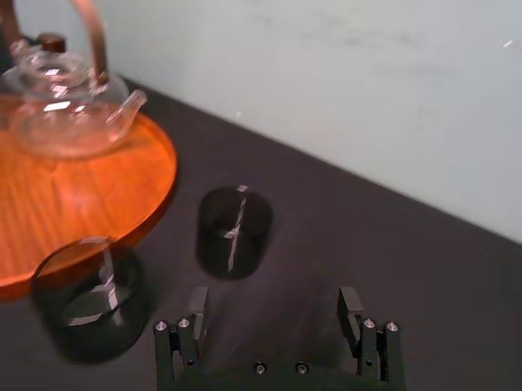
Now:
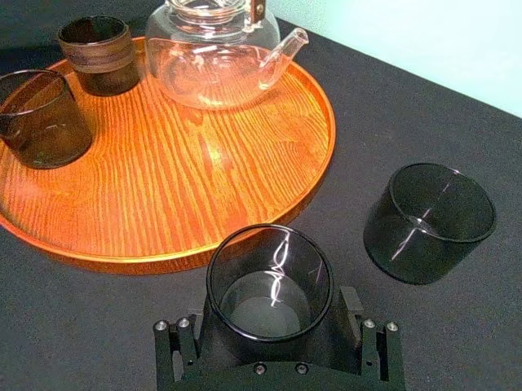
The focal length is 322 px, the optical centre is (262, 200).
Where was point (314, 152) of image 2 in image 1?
[158, 188]
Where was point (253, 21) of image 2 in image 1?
[98, 84]
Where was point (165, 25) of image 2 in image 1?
[15, 86]
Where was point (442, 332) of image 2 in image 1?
[249, 310]
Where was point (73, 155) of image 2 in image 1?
out of view
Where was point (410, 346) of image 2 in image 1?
[223, 324]
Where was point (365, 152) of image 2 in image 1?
[204, 187]
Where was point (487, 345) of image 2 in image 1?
[281, 314]
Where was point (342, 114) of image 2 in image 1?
[188, 159]
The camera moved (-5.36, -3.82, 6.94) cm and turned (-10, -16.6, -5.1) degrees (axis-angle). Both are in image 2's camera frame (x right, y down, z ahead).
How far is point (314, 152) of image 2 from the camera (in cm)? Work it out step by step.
In image 1: (158, 188)
Lens distortion: small
Without the rotation = (158, 188) rotated by (10, 16.6, 5.1) degrees = (257, 127)
Parallax in x = 257 − 314 = -57 px
Pixels from centre = 257 − 262 = -5 px
Depth = (focal length × move right − pixels from centre × move ahead) ÷ parallax = (322 × (-5.36) − (-5) × 6.94) ÷ (-57) = (-1725.92 − (-34.7)) ÷ (-57) = -1691.22 ÷ (-57) = 29.7 cm
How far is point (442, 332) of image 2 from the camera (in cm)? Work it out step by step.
In image 1: (249, 310)
Lens distortion: small
Without the rotation = (249, 310) rotated by (10, 16.6, 5.1) degrees = (335, 255)
Parallax in x = 335 − 442 = -107 px
Pixels from centre = 335 − 262 = 73 px
Depth = (focal length × move right − pixels from centre × move ahead) ÷ parallax = (322 × (-5.36) − 73 × 6.94) ÷ (-107) = (-1725.92 − 506.62) ÷ (-107) = -2232.54 ÷ (-107) = 20.9 cm
